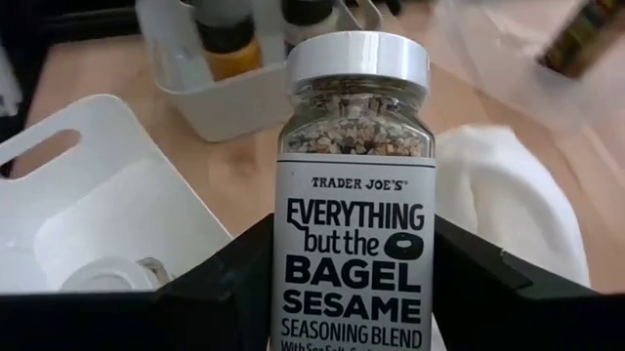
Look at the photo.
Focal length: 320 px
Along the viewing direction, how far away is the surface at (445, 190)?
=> 24 cm
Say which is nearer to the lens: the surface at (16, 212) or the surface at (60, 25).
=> the surface at (16, 212)
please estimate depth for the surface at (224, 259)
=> 7 cm
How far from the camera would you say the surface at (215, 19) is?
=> 23 cm
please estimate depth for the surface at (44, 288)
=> 24 cm
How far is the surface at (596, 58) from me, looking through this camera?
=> 31 cm
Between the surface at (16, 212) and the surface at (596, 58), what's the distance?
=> 54 cm
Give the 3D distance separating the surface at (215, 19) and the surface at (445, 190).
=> 21 cm
